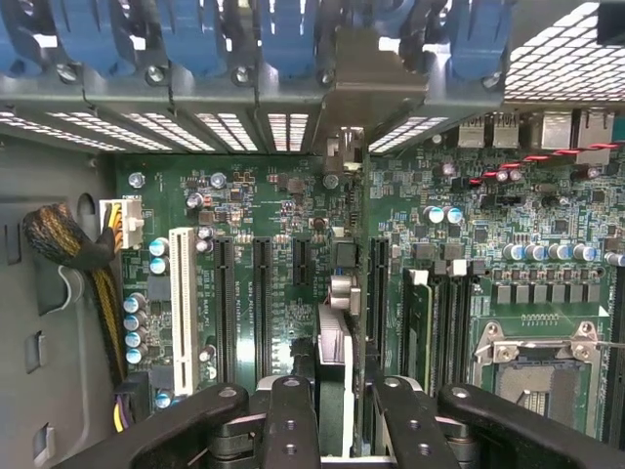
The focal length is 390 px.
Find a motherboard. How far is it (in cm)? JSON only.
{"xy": [491, 274], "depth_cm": 21.4}
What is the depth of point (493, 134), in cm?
19.1
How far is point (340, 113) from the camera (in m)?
0.108
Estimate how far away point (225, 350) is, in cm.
20.7
